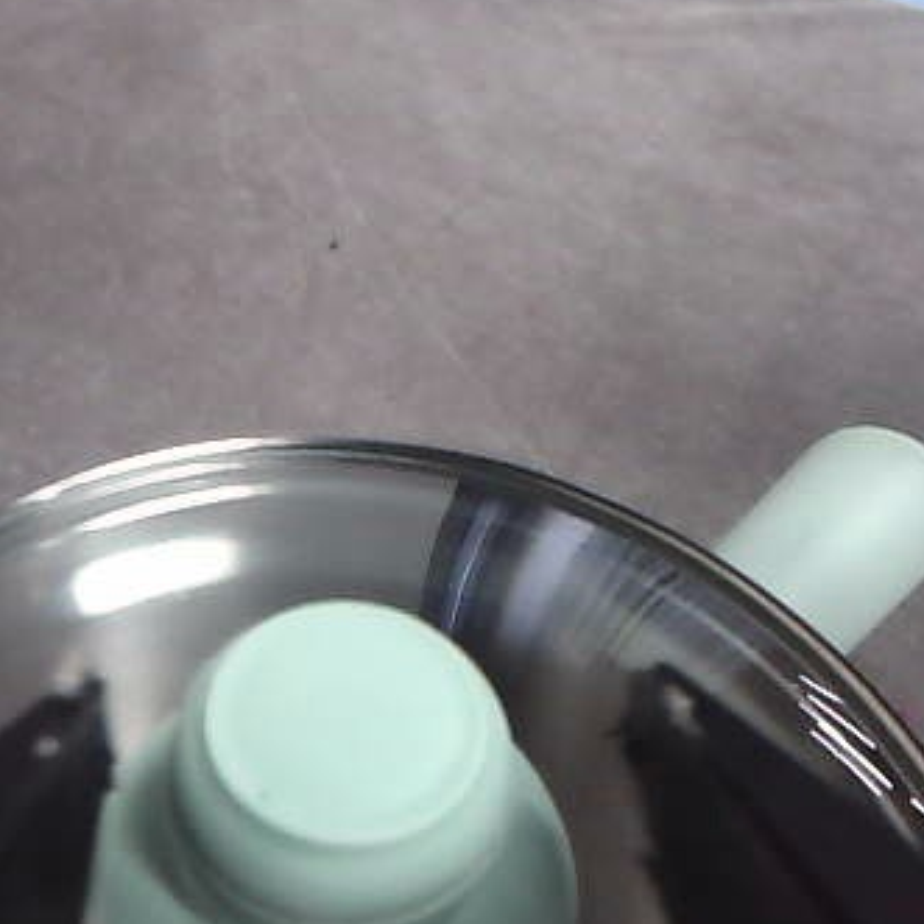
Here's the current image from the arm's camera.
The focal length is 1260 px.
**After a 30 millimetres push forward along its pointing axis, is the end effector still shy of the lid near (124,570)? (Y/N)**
Y

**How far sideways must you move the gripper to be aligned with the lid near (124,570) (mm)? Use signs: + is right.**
-37

